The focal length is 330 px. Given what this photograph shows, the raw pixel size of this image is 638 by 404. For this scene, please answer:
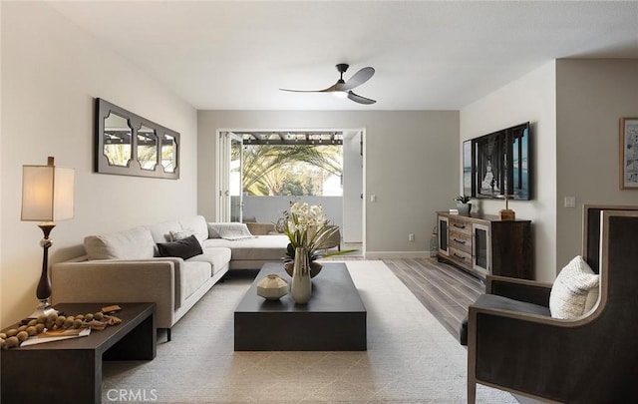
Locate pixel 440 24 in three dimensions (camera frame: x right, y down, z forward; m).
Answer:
(1.03, -1.51, 2.83)

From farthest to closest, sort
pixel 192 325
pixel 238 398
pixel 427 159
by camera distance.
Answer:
pixel 427 159 > pixel 192 325 > pixel 238 398

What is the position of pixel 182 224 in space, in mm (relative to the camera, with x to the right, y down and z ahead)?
(-1790, 302, 4355)

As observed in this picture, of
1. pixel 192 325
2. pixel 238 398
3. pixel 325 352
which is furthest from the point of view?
pixel 192 325

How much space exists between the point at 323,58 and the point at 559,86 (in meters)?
2.61

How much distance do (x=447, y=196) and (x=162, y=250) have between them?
4671 millimetres

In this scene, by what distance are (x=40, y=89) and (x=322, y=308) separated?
2.62 metres

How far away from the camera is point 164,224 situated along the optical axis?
12.9ft

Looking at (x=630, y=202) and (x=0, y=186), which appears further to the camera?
(x=630, y=202)

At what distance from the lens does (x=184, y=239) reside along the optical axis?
3.70 meters

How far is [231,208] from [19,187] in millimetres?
3980

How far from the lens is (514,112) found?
4344 mm

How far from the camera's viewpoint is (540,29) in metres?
2.93

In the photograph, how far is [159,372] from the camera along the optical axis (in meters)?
2.09

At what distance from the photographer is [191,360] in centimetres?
225

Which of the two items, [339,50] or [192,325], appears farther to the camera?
[339,50]

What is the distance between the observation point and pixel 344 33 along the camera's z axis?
300 cm

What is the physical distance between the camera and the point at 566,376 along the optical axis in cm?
147

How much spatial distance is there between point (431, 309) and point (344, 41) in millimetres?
2724

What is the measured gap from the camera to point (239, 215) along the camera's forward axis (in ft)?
21.3

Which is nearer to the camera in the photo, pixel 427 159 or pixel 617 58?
pixel 617 58

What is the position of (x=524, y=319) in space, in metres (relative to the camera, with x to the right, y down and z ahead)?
(0.96, 0.55, 1.54)

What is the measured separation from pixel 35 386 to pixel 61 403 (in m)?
0.16
